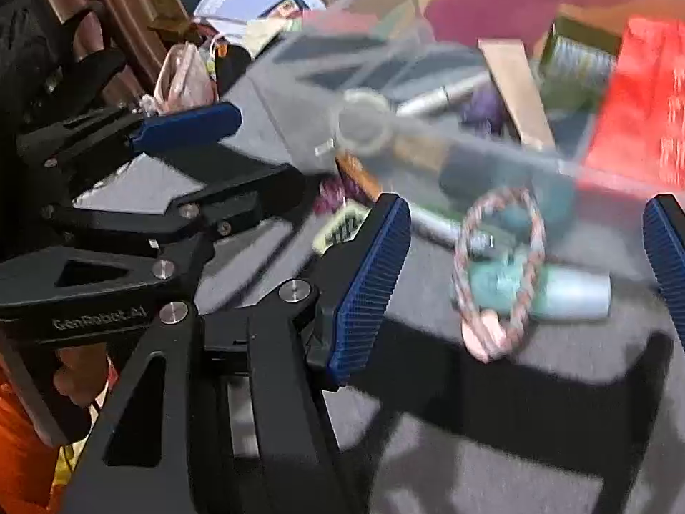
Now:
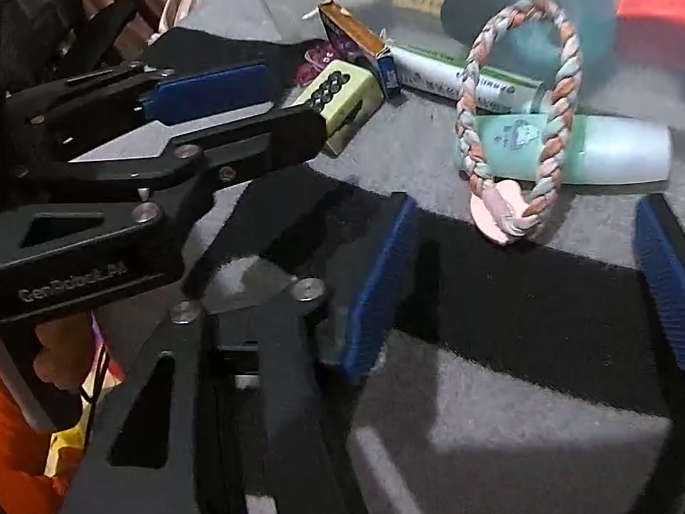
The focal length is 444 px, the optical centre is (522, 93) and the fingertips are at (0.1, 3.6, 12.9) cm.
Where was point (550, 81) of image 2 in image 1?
[524, 237]
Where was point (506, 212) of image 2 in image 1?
[488, 337]
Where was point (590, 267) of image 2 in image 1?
[548, 378]
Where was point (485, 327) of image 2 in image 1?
[473, 416]
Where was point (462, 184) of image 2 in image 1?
[455, 313]
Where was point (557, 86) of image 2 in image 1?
[527, 252]
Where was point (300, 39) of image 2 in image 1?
[312, 169]
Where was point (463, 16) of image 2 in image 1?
[456, 185]
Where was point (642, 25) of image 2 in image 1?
[595, 197]
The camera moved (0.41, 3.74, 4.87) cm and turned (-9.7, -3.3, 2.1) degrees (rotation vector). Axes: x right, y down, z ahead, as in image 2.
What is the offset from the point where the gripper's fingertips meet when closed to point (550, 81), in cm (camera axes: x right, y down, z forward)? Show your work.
Same point in image 1: (524, 237)
Lens distortion: too large to triangulate
Depth ≈ 15.9 cm
Right of the camera = (x - centre x) · depth / focal length = (550 - 522) · 15.9 / 444 = 1.0 cm
Down from the camera = (y - centre y) · depth / focal length = (81 - 93) · 15.9 / 444 = -0.4 cm
Offset = (right, down, depth) - fingertips = (1.0, -0.4, 15.9) - (0.1, 3.6, 12.9) = (0.9, -4.0, 3.0) cm
Between the fingers? no
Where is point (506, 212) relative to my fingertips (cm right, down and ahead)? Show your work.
Same point in image 1: (488, 337)
Lens distortion: too large to triangulate
Depth ≈ 12.7 cm
Right of the camera = (x - centre x) · depth / focal length = (506 - 522) · 12.7 / 444 = -0.5 cm
Down from the camera = (y - centre y) · depth / focal length = (212 - 93) · 12.7 / 444 = 3.4 cm
Offset = (right, down, depth) - fingertips = (-0.5, 3.4, 12.7) - (0.1, 3.6, 12.9) = (-0.6, -0.2, -0.2) cm
Between the fingers? yes
